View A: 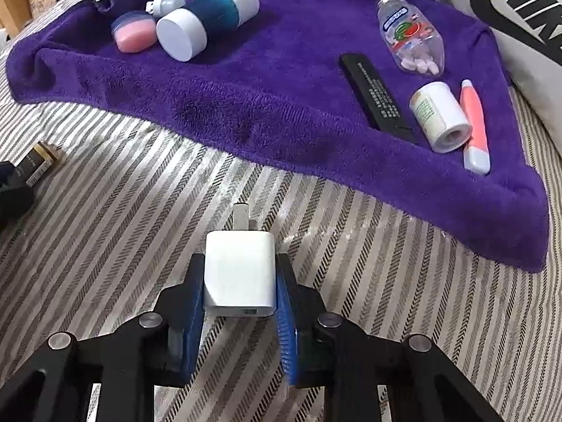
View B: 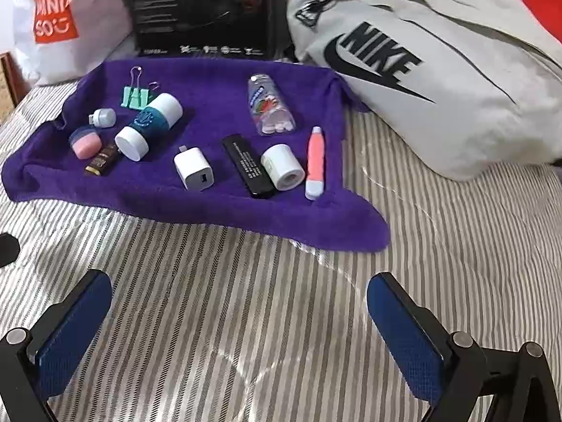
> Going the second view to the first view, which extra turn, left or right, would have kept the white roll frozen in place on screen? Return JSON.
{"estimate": "right"}
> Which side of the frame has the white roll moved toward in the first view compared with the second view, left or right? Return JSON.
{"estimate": "right"}
